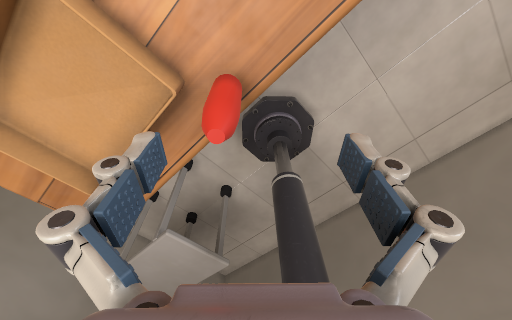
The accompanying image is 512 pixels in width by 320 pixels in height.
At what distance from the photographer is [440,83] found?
107.4 cm

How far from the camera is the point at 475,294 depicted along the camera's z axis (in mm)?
913

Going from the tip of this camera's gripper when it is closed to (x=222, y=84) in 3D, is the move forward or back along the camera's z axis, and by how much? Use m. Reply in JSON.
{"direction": "forward", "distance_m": 0.154}

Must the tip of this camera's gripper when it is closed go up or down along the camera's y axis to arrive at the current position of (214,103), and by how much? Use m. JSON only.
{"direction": "up", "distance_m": 0.054}

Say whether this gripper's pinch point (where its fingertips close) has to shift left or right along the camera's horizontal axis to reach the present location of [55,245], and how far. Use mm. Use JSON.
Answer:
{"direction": "left", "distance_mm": 64}

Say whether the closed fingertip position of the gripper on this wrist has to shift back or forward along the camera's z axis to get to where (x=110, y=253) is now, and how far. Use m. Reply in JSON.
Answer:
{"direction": "back", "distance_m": 0.069}

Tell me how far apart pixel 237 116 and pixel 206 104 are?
1.45 inches

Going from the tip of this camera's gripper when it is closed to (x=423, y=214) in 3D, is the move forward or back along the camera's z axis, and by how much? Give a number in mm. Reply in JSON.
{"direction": "back", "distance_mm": 56}

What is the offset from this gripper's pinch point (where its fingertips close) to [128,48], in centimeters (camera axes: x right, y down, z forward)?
(-14.8, -12.3, 13.1)

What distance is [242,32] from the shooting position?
30.1cm

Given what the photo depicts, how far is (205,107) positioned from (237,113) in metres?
0.036

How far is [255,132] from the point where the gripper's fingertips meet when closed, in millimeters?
998

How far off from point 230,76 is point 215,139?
133mm

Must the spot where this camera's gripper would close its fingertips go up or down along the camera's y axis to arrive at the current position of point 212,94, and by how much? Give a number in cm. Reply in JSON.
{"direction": "up", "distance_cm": 7.0}

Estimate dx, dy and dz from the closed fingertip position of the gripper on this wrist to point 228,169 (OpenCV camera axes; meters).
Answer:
(-0.160, 0.063, 1.212)

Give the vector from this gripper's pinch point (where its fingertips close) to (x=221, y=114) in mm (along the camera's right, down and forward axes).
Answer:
(-34, -39, 96)

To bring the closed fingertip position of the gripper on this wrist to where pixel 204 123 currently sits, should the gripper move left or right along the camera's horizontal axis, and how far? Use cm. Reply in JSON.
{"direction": "left", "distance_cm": 5.1}

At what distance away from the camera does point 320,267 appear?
550 millimetres

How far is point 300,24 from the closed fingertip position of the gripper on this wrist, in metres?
0.236

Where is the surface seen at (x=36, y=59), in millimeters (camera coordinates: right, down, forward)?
(-297, -136, 311)
